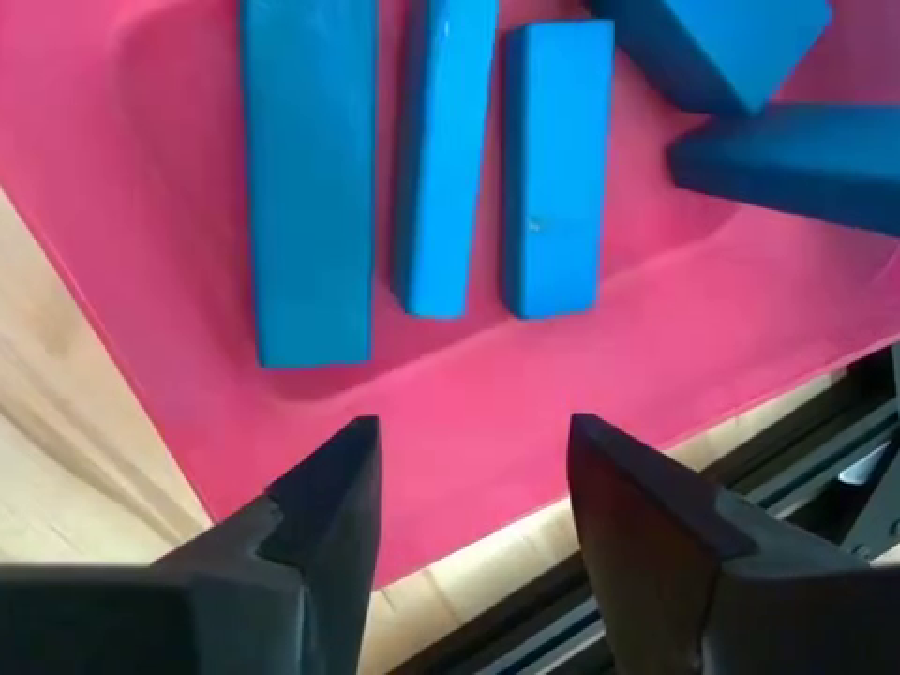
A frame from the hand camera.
Depth to the blue block at (557, 53), please. [metres] Just the number.

0.139

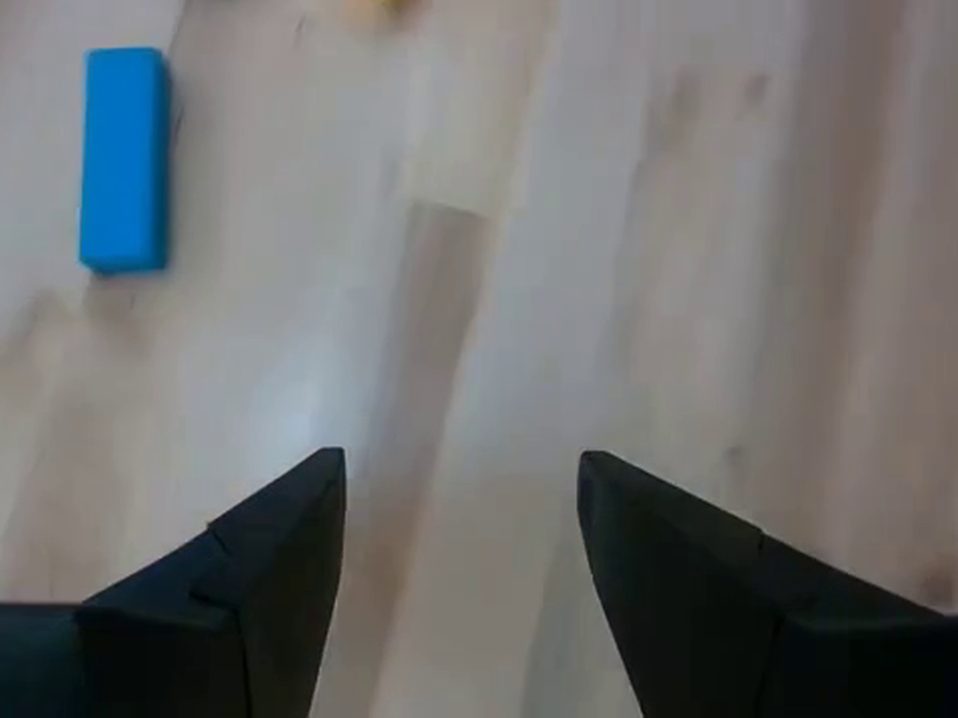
Depth to the blue block at (128, 86), please. [metres] Just the number.

0.217

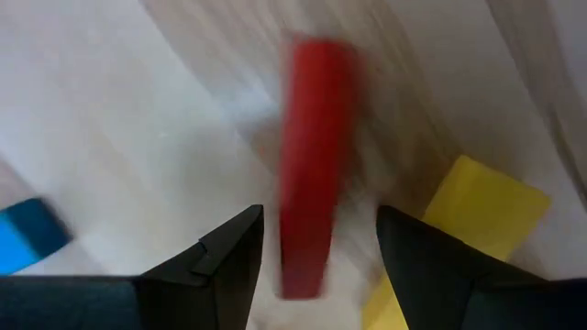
Depth to the red block at (323, 90), please. [metres] Just the number.

0.086

